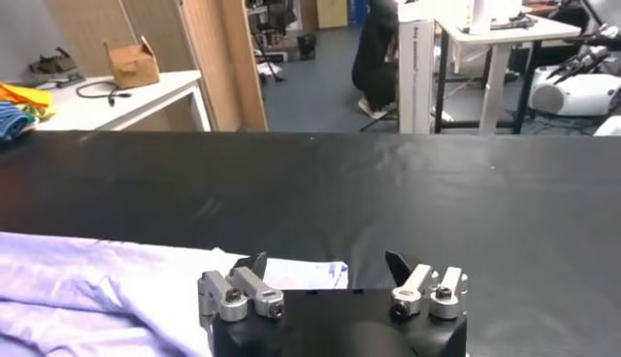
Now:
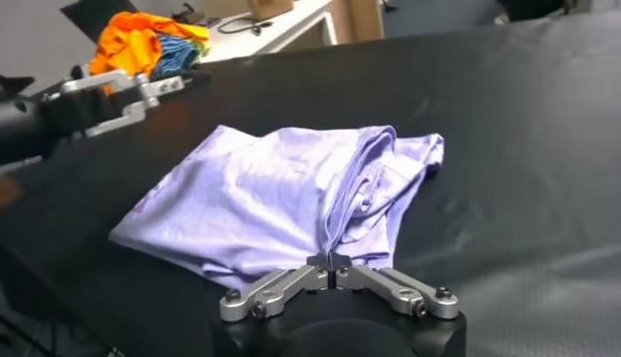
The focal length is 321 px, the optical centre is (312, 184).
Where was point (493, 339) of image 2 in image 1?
out of view
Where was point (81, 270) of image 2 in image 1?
out of view
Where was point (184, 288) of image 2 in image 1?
out of view
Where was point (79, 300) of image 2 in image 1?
out of view
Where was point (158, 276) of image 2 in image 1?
out of view
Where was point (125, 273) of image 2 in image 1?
out of view
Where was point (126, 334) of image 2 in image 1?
out of view
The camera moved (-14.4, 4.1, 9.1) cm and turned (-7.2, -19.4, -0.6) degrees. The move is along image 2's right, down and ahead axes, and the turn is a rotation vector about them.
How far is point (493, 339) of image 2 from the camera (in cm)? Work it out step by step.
In image 1: out of view, so can't triangulate
Depth ≈ 18.4 cm
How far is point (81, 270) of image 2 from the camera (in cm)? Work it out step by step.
In image 1: out of view, so can't triangulate
Depth ≈ 37.2 cm
